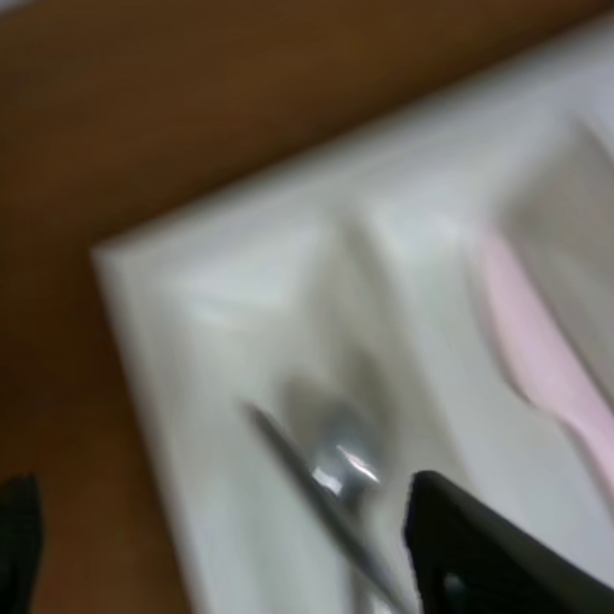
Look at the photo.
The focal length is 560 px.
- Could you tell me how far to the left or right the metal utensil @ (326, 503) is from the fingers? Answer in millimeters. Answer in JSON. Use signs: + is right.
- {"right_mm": 40}
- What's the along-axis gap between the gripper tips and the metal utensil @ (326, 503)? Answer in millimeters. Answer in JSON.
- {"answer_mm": 94}
